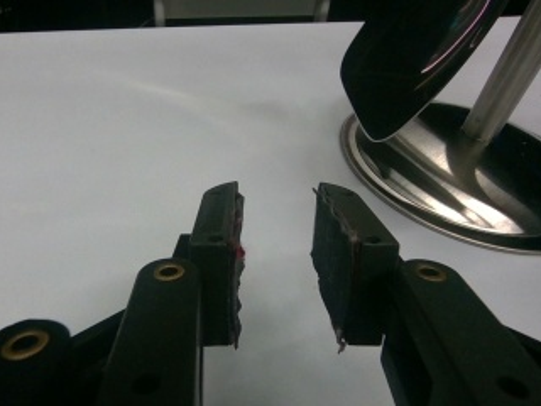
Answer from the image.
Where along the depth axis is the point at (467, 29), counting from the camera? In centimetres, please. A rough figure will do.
14 centimetres

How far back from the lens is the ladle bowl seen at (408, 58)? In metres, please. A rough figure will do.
0.15 metres

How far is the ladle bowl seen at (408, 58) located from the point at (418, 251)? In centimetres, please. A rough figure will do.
8 centimetres

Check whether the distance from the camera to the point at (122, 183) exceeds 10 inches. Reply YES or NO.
NO

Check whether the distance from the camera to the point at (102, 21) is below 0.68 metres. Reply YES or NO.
NO

